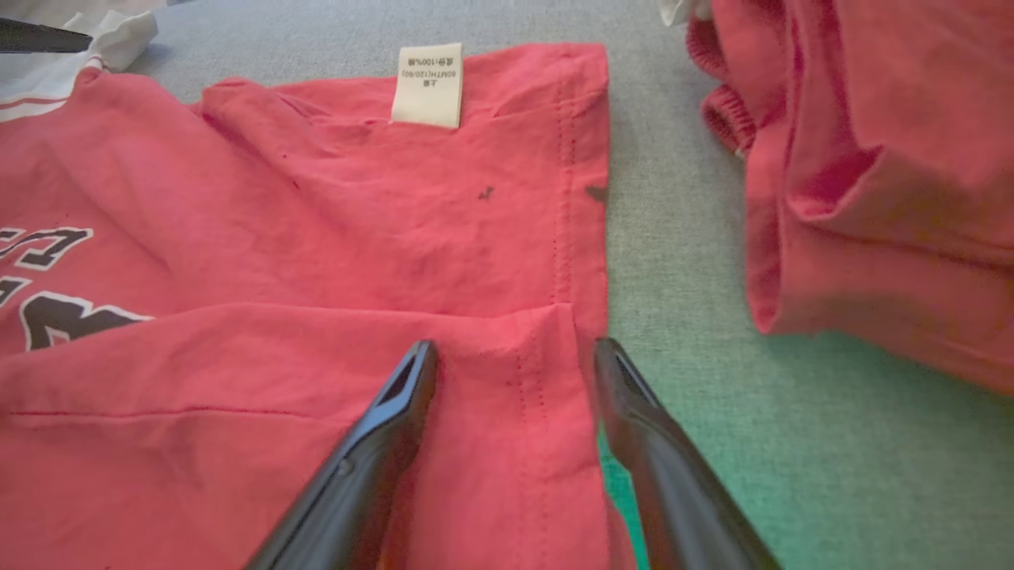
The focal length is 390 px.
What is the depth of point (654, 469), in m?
0.071
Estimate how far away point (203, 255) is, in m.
0.125
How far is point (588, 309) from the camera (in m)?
0.117
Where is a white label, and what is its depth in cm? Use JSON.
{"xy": [428, 83], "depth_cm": 15.3}
